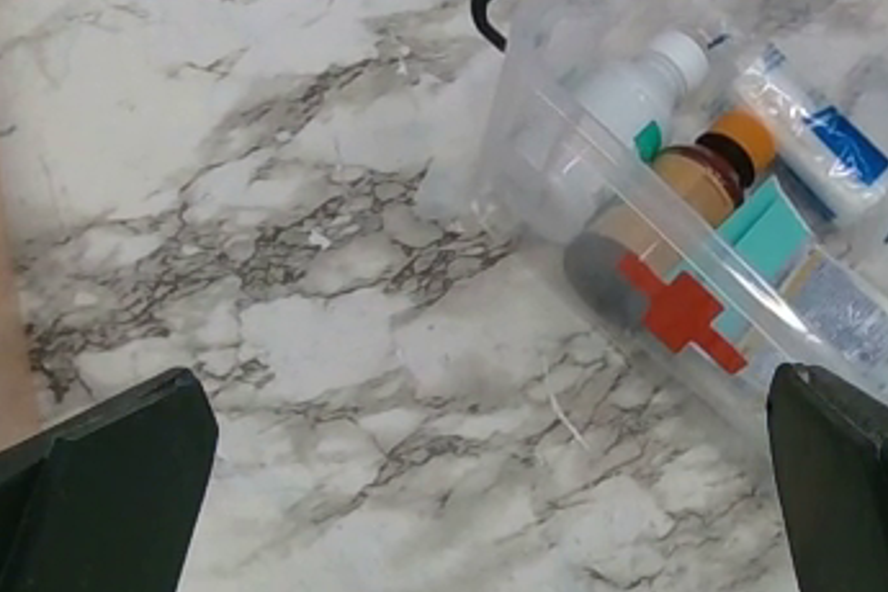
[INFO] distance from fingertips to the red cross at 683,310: 0.209 m
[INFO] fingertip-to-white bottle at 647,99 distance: 0.272 m
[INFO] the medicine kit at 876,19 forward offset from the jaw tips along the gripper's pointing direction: 0.330 m
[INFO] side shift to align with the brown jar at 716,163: right: 0.081 m
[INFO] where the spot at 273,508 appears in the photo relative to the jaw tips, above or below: below
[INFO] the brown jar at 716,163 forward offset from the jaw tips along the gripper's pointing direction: 0.208 m
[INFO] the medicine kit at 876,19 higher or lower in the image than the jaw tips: higher
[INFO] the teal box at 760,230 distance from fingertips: 0.267 m
